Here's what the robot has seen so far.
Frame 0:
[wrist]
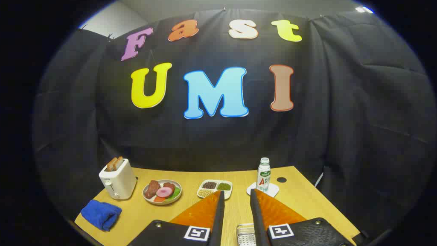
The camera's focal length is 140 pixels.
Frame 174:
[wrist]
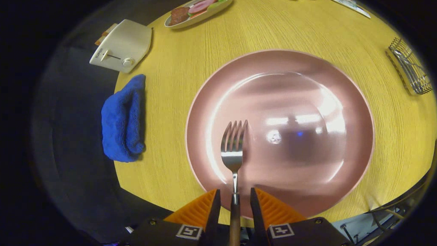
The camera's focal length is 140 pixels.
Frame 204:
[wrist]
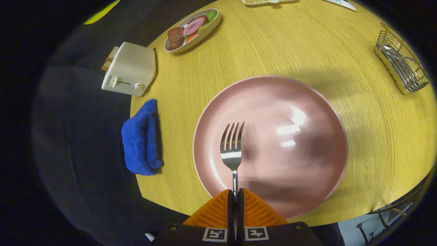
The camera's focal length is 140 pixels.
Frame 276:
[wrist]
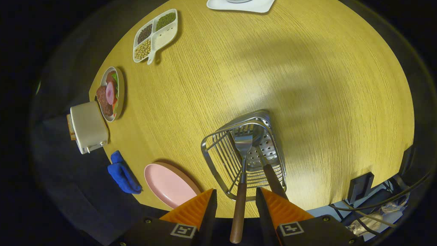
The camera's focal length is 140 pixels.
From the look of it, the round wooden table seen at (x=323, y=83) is 152 mm from the camera.
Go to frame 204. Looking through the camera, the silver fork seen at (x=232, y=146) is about 146 mm away.
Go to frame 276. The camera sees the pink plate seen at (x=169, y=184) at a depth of 334 mm.
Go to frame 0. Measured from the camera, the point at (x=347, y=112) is 565 mm away.
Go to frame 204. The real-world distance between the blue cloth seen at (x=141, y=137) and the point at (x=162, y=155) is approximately 70 mm.
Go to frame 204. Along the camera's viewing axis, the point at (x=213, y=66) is 241 mm out.
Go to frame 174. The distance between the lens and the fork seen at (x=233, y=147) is 141 mm.
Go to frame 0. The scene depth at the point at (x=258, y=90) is 712 mm.
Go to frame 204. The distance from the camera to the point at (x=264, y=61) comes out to 183 mm.
